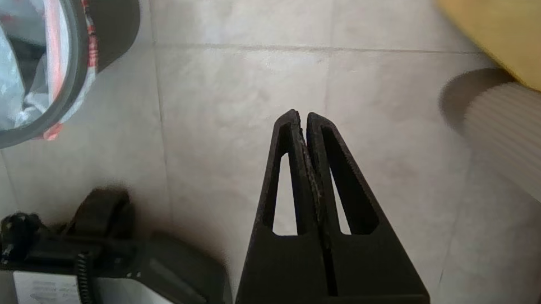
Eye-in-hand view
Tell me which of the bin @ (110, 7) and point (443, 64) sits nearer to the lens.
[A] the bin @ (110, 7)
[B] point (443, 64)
[A]
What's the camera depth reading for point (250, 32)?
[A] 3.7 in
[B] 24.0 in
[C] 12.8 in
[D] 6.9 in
[B]
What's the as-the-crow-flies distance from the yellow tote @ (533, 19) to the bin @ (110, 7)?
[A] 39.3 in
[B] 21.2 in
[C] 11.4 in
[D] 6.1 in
[B]
